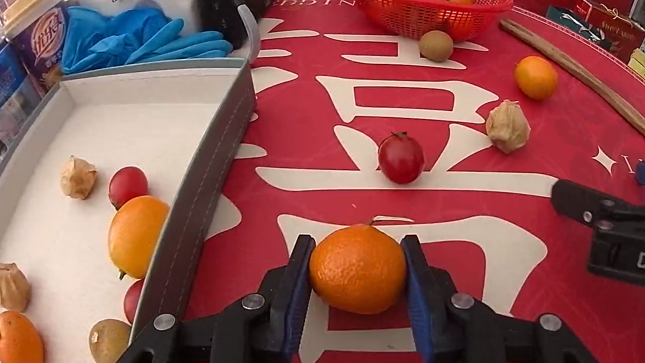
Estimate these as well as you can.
the tangerine_width: 3.4 cm
closer to viewer the tangerine vs the tray: The tangerine
the tray seen at [201, 177] ↔ the tangerine seen at [358, 268] distance: 7.9 cm
